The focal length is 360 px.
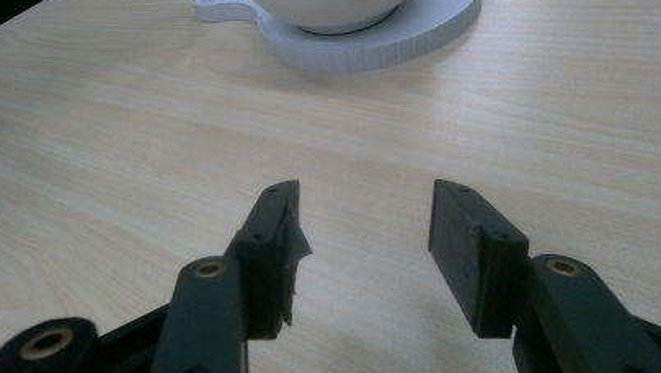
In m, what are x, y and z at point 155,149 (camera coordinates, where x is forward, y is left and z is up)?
(0.229, 0.113, 0.024)

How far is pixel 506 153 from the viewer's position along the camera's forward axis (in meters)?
0.162

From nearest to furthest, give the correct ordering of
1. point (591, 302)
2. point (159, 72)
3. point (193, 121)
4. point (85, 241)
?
point (591, 302) < point (85, 241) < point (193, 121) < point (159, 72)

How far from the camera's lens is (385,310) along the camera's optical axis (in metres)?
0.137

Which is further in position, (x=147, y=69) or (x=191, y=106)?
(x=147, y=69)

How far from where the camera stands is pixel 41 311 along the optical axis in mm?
175

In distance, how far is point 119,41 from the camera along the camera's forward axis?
0.338 meters

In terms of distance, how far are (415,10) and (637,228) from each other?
6.85 inches

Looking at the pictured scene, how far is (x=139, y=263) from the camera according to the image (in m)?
0.178

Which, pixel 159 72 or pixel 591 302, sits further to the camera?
pixel 159 72

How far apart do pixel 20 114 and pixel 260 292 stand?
1.119ft

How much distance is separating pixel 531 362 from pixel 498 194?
0.321 feet

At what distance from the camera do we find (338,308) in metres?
0.142

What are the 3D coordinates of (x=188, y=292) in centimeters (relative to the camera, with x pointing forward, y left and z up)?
(6.3, 2.5, -1.9)

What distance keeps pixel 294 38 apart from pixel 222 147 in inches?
3.65

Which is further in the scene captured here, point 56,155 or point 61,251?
point 56,155

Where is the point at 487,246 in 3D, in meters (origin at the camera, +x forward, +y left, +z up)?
(0.072, -0.032, -0.012)

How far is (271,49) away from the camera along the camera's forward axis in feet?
0.846

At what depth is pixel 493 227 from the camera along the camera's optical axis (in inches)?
2.94

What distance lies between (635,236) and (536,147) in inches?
2.03

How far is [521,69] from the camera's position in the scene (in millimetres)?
190

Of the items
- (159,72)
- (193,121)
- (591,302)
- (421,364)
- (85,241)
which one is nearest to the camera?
(591,302)

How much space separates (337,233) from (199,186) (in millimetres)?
88
